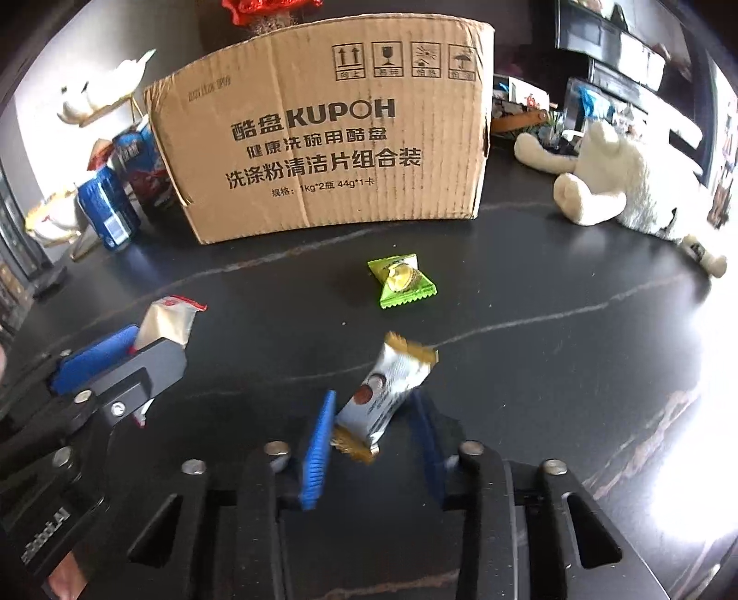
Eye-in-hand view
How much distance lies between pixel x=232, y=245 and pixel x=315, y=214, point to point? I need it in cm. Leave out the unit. 7.9
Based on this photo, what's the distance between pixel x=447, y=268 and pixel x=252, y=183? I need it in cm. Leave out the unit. 14.4
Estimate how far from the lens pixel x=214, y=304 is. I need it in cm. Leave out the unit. 17.4
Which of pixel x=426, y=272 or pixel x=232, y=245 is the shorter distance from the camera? pixel x=426, y=272
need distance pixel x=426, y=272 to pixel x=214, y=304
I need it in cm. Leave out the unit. 14.4
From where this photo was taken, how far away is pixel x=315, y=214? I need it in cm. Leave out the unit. 19.3
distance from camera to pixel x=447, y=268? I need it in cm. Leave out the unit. 17.6
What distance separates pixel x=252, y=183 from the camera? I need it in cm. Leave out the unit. 16.8
